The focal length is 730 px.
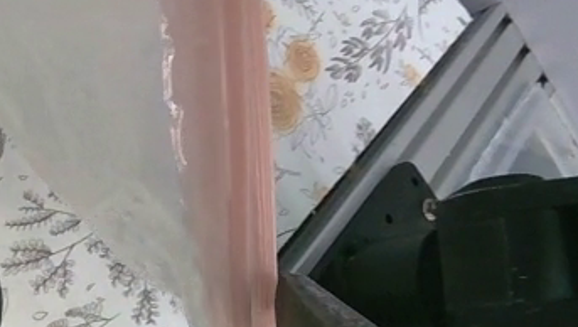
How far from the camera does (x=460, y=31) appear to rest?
59.9cm

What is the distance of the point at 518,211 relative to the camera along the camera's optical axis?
33.3 cm

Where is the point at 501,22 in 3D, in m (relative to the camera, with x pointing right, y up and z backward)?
(0.169, 0.114, -0.643)

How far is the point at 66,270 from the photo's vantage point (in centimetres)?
32.4

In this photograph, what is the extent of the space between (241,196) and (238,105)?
0.057ft

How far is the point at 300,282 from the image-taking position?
141 mm

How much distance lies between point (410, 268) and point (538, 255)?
2.74 inches

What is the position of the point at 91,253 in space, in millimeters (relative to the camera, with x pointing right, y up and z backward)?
(-94, -43, -336)

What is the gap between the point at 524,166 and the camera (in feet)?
1.984

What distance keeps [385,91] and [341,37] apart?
0.160ft

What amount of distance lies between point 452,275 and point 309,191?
12.3 centimetres

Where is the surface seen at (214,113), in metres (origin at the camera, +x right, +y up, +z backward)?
(-0.013, 0.009, -0.127)

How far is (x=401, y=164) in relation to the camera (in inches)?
19.40

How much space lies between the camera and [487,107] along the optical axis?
0.593 meters

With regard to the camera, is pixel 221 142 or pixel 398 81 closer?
pixel 221 142

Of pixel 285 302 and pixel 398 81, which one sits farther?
pixel 398 81

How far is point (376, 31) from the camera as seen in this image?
529mm

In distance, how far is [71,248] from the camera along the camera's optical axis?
1.079 feet

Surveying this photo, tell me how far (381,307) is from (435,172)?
6.42 inches

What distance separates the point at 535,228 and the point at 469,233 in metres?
0.027

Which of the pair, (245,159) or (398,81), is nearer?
(245,159)
